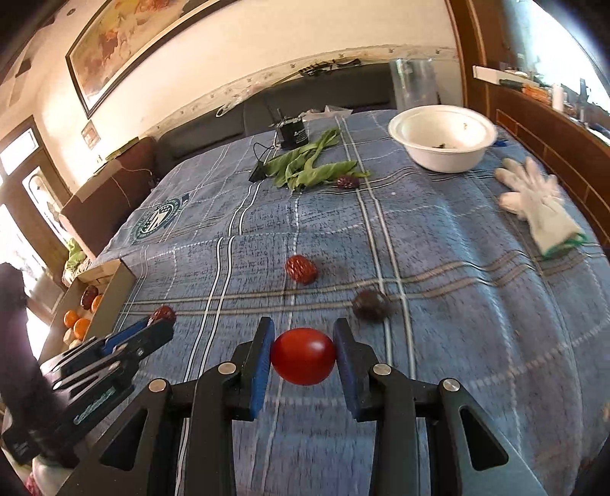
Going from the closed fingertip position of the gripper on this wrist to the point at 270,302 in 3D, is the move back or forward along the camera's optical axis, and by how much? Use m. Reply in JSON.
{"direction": "forward", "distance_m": 0.063}

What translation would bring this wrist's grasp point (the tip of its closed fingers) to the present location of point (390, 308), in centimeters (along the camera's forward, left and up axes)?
(2.7, -6.2, 0.5)

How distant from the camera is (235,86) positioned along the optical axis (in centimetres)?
116.5

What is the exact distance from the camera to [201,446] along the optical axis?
0.129 ft

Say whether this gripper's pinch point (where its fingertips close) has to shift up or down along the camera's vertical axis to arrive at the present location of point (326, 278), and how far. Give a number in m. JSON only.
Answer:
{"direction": "up", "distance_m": 0.024}

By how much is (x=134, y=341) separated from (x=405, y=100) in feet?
1.60

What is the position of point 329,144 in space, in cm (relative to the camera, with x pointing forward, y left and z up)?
(37.6, -5.1, 21.0)

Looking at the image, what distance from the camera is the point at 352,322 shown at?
0.521 ft

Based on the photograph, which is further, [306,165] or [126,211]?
[126,211]

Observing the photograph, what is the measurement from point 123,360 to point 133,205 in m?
1.72

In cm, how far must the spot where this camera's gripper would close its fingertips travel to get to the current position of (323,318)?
4.2

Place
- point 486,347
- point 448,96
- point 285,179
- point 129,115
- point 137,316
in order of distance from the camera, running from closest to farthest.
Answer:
point 486,347
point 137,316
point 285,179
point 448,96
point 129,115

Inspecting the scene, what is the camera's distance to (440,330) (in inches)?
5.23

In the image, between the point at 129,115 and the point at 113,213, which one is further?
the point at 129,115

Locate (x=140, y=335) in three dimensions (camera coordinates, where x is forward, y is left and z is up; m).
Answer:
(0.134, 0.115, -0.051)

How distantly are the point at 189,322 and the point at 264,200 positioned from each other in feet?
0.60

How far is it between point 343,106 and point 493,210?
110.0 cm

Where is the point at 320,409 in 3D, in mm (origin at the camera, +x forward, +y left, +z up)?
(124, -12, -89)

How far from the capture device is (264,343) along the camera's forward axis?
0.306ft

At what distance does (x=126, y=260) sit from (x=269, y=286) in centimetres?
26.8

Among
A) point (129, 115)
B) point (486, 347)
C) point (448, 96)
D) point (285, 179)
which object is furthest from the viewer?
point (129, 115)

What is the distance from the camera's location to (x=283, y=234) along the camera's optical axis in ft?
0.77

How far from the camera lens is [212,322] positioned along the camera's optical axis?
0.636 feet

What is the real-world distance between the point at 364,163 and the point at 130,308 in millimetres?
377

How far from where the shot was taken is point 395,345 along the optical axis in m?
0.14

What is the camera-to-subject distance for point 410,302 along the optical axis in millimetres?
154

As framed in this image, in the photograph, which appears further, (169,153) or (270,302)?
(169,153)
